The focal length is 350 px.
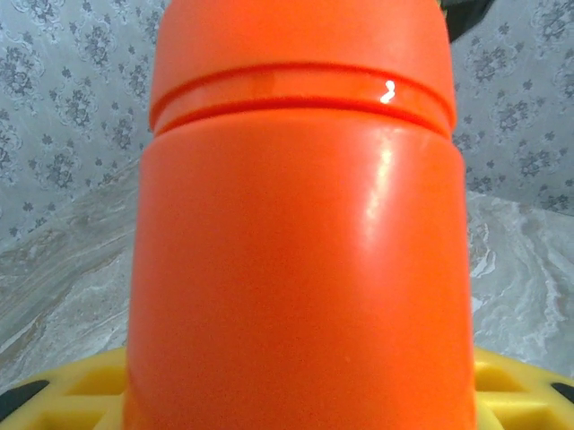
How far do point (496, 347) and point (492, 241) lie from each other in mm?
161

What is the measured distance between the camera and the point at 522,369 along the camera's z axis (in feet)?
0.212

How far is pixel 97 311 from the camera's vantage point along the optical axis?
13.59 inches

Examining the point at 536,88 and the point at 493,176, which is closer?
the point at 536,88

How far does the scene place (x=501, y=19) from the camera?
0.460 metres

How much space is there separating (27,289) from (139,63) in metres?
0.364

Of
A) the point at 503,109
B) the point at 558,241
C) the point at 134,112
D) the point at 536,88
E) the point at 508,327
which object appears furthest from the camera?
the point at 134,112

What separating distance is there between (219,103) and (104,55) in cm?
53.5

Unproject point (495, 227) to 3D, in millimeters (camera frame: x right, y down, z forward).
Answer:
(276, 17, 473)

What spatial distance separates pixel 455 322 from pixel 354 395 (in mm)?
20

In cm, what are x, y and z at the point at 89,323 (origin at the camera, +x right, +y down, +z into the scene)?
(-19.3, 10.4, 33.3)

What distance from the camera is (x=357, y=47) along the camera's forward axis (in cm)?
5.0

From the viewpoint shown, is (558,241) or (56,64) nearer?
(56,64)

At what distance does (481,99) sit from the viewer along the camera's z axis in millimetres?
524

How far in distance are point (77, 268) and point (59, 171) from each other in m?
0.158

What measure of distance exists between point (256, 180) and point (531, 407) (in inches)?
2.19

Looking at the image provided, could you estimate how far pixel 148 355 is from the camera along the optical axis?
0.053 metres

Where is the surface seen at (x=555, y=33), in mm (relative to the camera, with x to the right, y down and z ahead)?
(340, -235, 449)

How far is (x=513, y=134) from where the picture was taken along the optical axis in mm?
535

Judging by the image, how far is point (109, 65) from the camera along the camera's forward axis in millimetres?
492

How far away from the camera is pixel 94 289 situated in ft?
1.193

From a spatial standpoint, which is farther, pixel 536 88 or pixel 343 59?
pixel 536 88

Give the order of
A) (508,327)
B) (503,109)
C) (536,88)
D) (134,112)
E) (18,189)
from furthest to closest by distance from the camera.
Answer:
(134,112)
(503,109)
(536,88)
(18,189)
(508,327)
